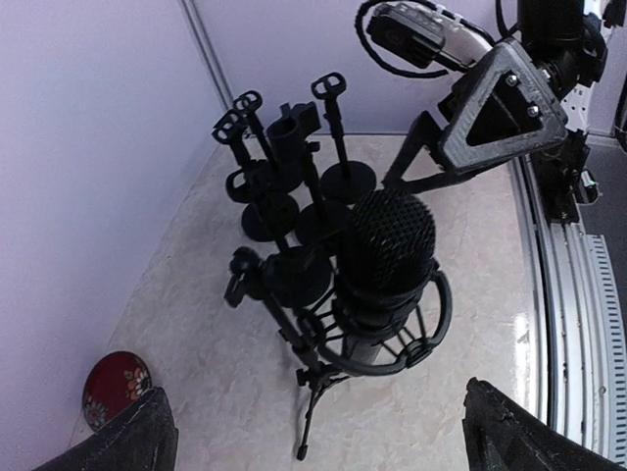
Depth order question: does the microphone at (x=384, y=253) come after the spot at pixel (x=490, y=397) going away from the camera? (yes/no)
Yes
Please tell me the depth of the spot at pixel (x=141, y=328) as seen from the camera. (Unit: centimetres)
56.7 cm
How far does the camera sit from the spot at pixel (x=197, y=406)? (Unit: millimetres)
457 mm
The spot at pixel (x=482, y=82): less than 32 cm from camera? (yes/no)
Yes
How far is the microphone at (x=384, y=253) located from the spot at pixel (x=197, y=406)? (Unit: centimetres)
45.0 cm
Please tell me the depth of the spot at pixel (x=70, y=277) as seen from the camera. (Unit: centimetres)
47.9 cm
